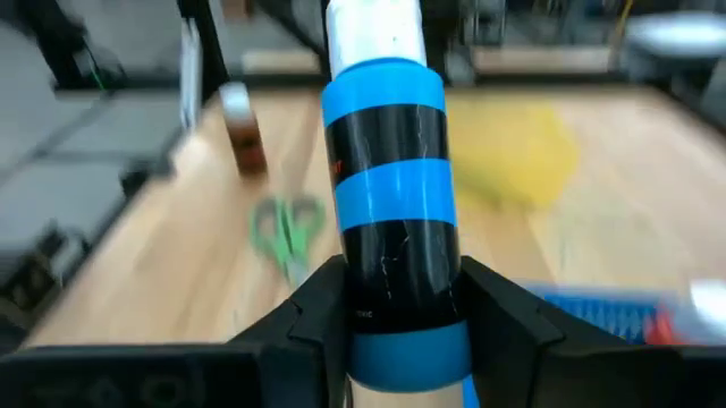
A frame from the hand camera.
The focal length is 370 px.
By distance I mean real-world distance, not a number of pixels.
- Checking: how far is pixel (701, 206) from pixel (691, 331)?
- about 28.1 cm
- Tell me the distance from the viewpoint to pixel (691, 331).
- about 17.5 cm
- What's the depth of pixel (571, 204) in this frame?
- about 38.2 cm
- dist pixel (386, 185) to pixel (481, 164)?
- about 31.6 cm
- From this vantage point, how far off is pixel (386, 185)?
- about 8.6 cm
- From where this photo was taken, how far away is pixel (701, 206)?
- about 37.4 cm
